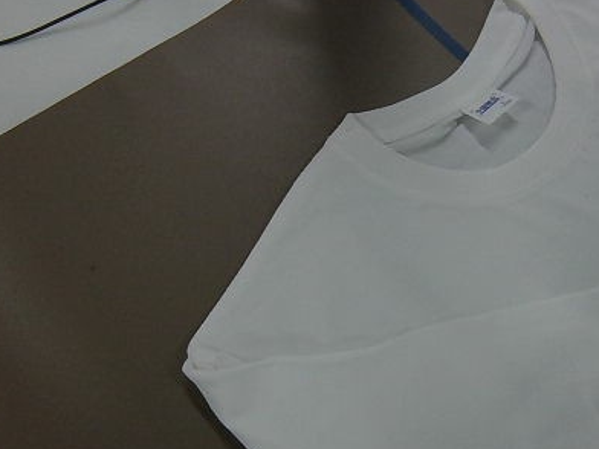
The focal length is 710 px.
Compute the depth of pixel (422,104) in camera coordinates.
Looks like 46.9 cm.

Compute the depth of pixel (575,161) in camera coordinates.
Looks like 44.3 cm.

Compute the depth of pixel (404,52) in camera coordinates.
Looks like 49.0 cm.

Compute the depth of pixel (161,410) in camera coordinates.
Looks like 38.5 cm.

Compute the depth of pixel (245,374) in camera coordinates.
Looks like 39.1 cm.

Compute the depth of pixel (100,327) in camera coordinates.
Looks like 41.0 cm.

